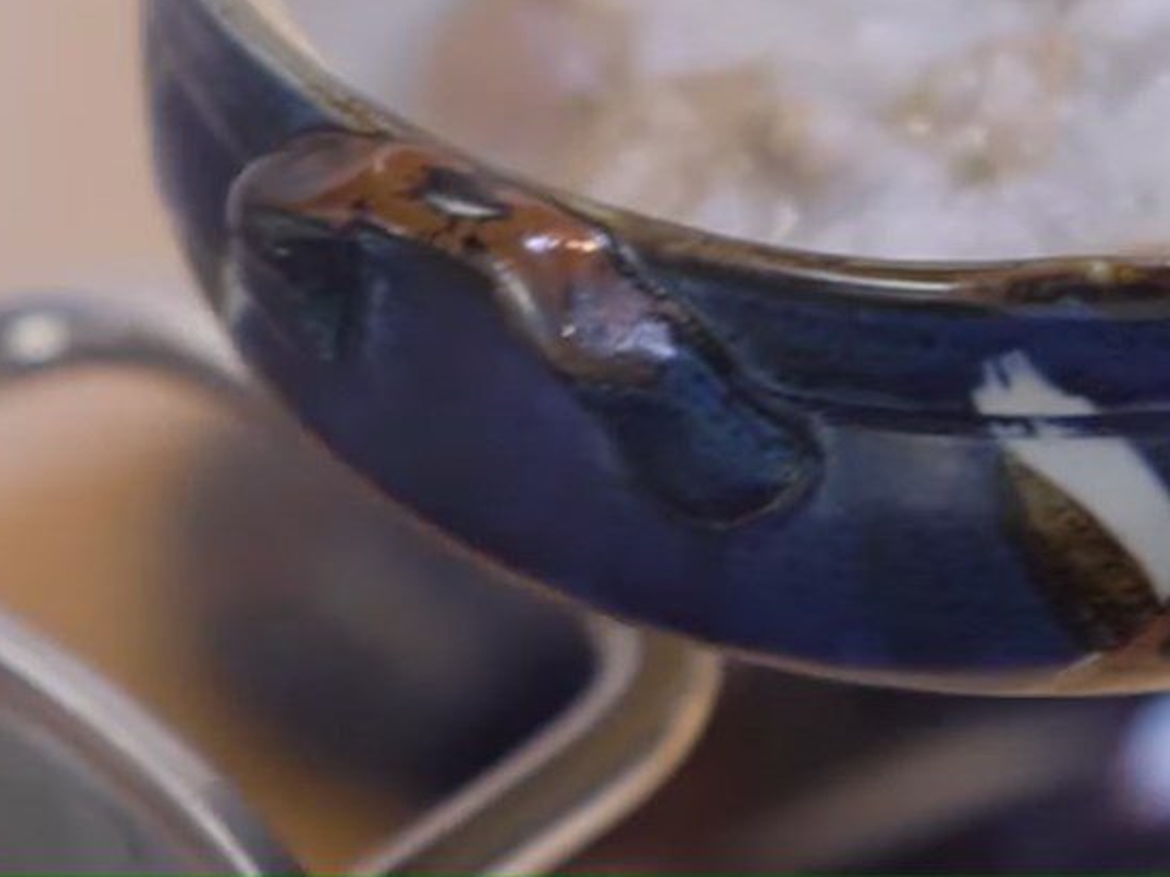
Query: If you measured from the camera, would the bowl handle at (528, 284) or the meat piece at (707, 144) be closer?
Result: the bowl handle
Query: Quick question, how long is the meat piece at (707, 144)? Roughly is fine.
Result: 3 cm
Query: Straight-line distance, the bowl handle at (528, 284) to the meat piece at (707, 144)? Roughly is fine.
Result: 8 cm
